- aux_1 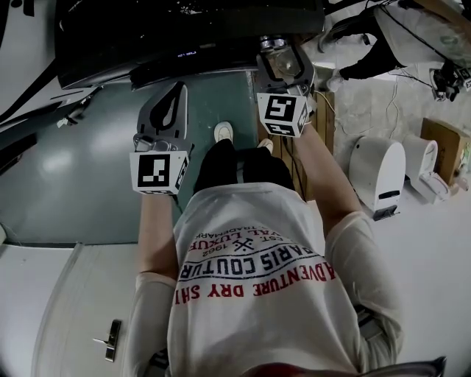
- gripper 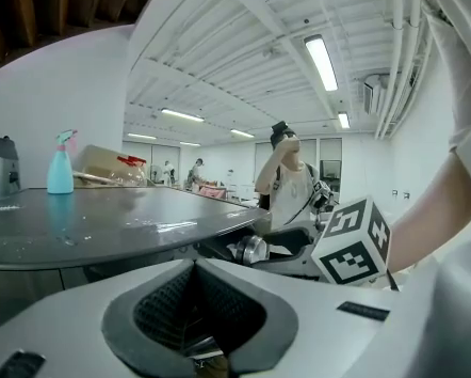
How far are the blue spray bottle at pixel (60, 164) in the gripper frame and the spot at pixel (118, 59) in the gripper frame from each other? 1.65 metres or so.
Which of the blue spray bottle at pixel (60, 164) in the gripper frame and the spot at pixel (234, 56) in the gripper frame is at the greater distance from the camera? The spot at pixel (234, 56) in the gripper frame is farther.
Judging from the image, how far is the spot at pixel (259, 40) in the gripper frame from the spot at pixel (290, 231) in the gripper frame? Around 2.42 metres, point to point.
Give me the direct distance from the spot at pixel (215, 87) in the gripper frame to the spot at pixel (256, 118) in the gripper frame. Roughly 1.69 metres.
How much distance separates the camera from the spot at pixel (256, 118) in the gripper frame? 4.28 metres or so.
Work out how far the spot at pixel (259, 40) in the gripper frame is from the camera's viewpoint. The spot at pixel (259, 40) in the gripper frame sits about 1.67 metres away.
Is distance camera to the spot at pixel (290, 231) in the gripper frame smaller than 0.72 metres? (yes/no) Yes.
